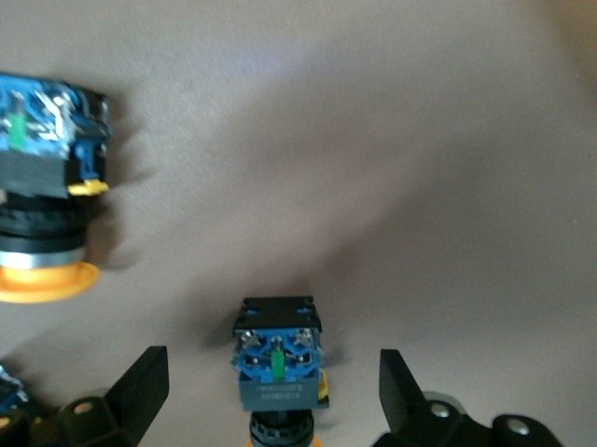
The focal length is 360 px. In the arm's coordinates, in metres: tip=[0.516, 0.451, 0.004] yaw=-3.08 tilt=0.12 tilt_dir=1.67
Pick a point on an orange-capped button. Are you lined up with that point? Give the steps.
Orange-capped button: at (278, 364)
Going straight down, the gripper lands at: (277, 356)
Offset right in the image ≈ 0.002 m
Offset up in the image ≈ 0.009 m (measured in the arm's xy plane; from this camera angle, the point appears below the landing spot)
Image right, in the arm's axes = (cos(yaw), sin(yaw)) = (cos(-3.08), sin(-3.08)) = (-0.998, -0.062)
Image up, in the arm's axes = (-sin(yaw), cos(yaw)) = (0.062, -0.998)
Move = offset right × image right + offset up × image up = 0.002 × (-0.998, -0.062) + 0.009 × (0.062, -0.998) = (-0.001, -0.009) m
New position = tip + move = (0.516, 0.451) + (-0.001, -0.009) = (0.515, 0.442) m
Length of the move = √((-0.001)² + (-0.009)²) = 0.009 m
Lined up (within 0.02 m)? 0.009 < 0.02, so yes
